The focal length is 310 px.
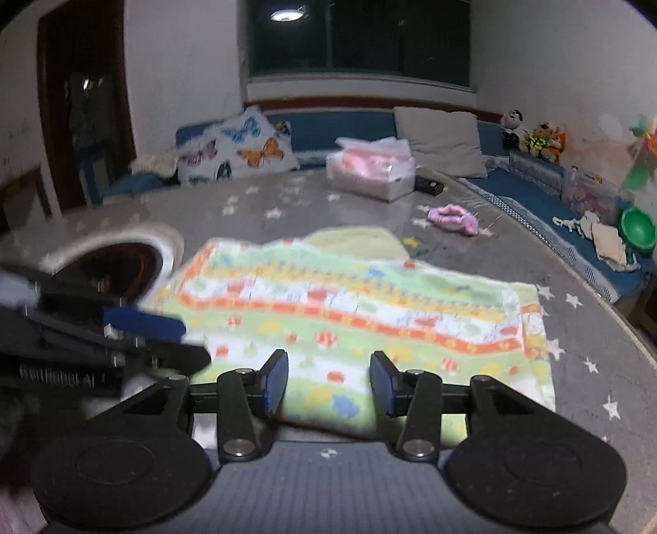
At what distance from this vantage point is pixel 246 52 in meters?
1.80

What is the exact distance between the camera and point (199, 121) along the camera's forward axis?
1664mm

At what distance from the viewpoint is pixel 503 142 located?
182.3 centimetres

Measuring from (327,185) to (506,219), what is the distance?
11.57 inches

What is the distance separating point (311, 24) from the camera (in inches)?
73.83

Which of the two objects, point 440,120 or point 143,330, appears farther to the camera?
point 440,120

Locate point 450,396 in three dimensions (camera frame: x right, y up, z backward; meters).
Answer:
(0.039, -0.035, -0.087)

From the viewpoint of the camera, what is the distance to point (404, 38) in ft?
6.61

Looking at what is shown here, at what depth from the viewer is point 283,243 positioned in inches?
10.71

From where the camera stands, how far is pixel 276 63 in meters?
2.04

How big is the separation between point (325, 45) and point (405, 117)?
1157 mm

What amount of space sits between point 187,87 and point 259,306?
201.8 cm

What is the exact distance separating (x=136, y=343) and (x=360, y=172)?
39.2cm

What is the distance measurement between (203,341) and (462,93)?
3.03 meters

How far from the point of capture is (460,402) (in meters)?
0.09

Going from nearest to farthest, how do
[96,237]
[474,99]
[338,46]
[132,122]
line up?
1. [96,237]
2. [132,122]
3. [338,46]
4. [474,99]

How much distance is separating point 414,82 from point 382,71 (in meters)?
0.31

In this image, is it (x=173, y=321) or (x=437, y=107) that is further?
(x=437, y=107)

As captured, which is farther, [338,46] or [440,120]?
[338,46]

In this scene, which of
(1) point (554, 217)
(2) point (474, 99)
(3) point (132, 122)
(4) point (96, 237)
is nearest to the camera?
(4) point (96, 237)

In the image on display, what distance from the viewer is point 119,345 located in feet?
0.37

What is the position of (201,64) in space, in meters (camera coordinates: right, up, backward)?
(-0.801, 1.392, -1.447)

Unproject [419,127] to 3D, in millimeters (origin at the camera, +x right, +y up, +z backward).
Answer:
(563, 972, -1662)
